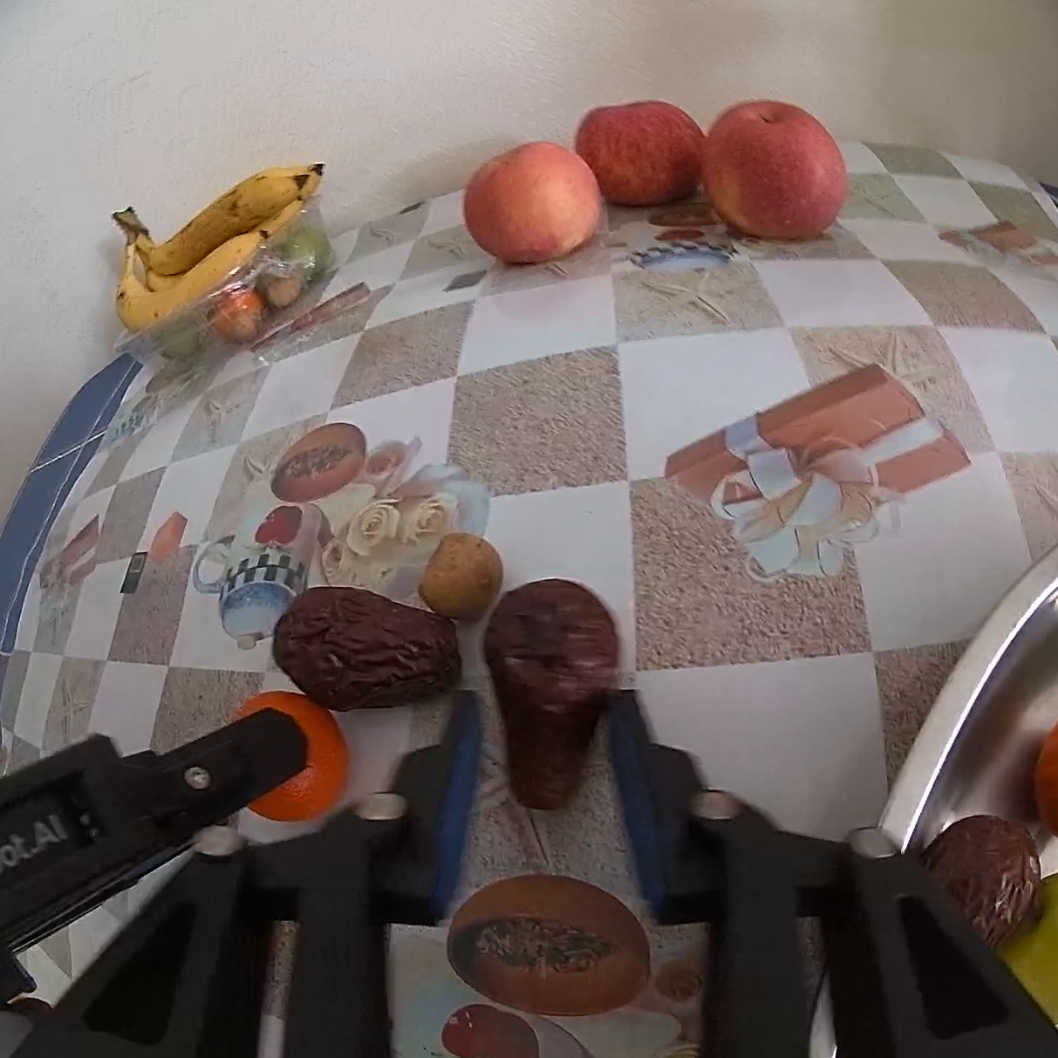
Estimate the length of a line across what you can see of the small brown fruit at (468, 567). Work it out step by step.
Actual size: about 2.5 cm
Opposite edges: (444, 616), (483, 538)
Size in pixels = sqrt((483 - 444)^2 + (616 - 538)^2) = 87 px
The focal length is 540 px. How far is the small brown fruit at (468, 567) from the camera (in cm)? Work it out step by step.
Depth = focal length * actual size / size in pixels = 540 * 2.5 / 87 = 15.5 cm
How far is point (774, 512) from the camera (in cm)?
14.6
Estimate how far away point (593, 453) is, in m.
0.174
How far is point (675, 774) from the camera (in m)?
0.088
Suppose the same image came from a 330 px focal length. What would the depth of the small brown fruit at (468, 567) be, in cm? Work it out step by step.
Depth = focal length * actual size / size in pixels = 330 * 2.5 / 87 = 9.5 cm
